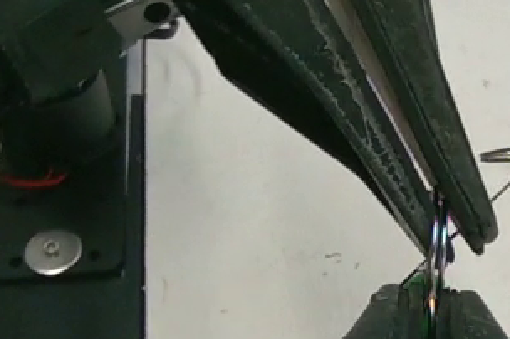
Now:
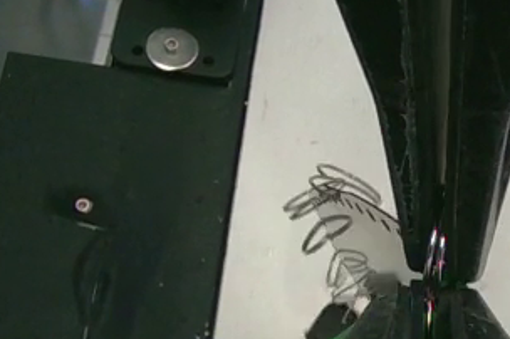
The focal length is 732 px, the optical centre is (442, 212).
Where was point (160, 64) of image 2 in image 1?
[42, 270]
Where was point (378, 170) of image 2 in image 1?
[294, 323]
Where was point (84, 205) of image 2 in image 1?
out of view
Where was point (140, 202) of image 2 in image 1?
out of view
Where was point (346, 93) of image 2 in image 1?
[248, 251]
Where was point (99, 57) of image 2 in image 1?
out of view
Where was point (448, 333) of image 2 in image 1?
on the gripper
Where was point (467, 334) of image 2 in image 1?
on the gripper
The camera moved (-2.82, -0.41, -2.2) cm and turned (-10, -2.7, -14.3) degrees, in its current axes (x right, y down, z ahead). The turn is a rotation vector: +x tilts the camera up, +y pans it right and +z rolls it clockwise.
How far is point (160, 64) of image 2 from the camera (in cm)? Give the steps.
In image 1: (42, 270)
Lens distortion: small
With the camera's turn undone = (42, 270) rotated by (10, 2.7, 14.3) degrees = (95, 48)
Shift in x = 95 − 160 = -65 px
Pixels from centre = 95 − 442 = -347 px
Depth = (focal length × move right − pixels from centre × move ahead) / shift = (732 × (-2.82) − (-347) × (-2.2)) / (-65) = (-2064.24 − 763.4) / (-65) = -2827.64 / (-65) = 43.5 cm
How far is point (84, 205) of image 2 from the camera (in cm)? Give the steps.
In image 1: out of view, so can't triangulate
Estimated depth ≈ 39.0 cm
